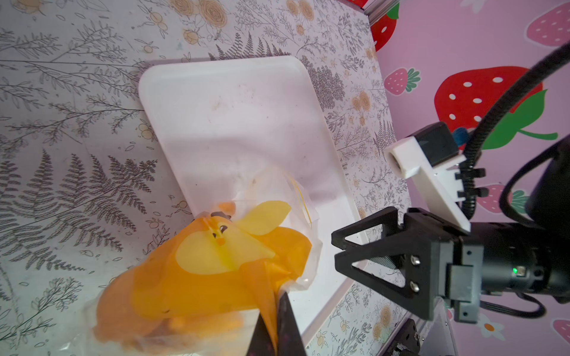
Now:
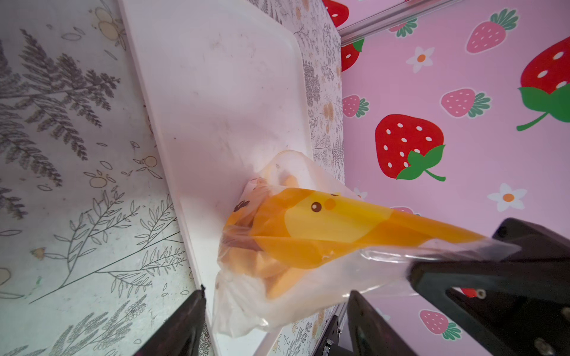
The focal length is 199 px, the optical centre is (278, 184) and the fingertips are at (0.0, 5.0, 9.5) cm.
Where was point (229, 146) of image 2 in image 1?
[241, 176]
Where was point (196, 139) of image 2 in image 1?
[212, 180]
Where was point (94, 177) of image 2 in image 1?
[151, 222]
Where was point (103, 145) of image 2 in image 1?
[153, 202]
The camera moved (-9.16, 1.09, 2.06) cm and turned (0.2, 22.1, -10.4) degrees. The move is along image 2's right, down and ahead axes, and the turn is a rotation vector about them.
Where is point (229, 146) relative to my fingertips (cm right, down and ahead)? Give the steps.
In image 1: (241, 176)
Lens distortion: small
Without the rotation = (241, 176) rotated by (-0.2, -22.1, 10.4) degrees = (154, 160)
Parallax in x = 154 - 229 = -75 px
Pixels from centre = 154 - 278 = -124 px
Depth = (focal length × move right - pixels from centre × move ahead) / parallax = (199 × (-9.16) - (-124) × 2.06) / (-75) = (-1822.84 - (-255.44)) / (-75) = -1567.4 / (-75) = 20.9 cm
Right of the camera ≈ -5.1 cm
Down from the camera ≈ -3.8 cm
Offset = (right, down, depth) - fingertips = (-5.1, -3.8, 20.9) - (0.0, 5.0, 9.5) = (-5.1, -8.8, 11.4) cm
Between the fingers? no
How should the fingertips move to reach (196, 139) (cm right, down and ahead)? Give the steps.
In image 1: (212, 180)
Lens distortion: small
Without the rotation = (212, 180) rotated by (-0.2, -22.1, 10.4) degrees = (111, 157)
Parallax in x = 111 - 196 = -85 px
Pixels from centre = 111 - 278 = -167 px
Depth = (focal length × move right - pixels from centre × move ahead) / parallax = (199 × (-9.16) - (-167) × 2.06) / (-85) = (-1822.84 - (-344.02)) / (-85) = -1478.82 / (-85) = 17.4 cm
Right of the camera ≈ -7.2 cm
Down from the camera ≈ -3.7 cm
Offset = (right, down, depth) - fingertips = (-7.2, -3.7, 17.4) - (0.0, 5.0, 9.5) = (-7.2, -8.7, 7.9) cm
Between the fingers? no
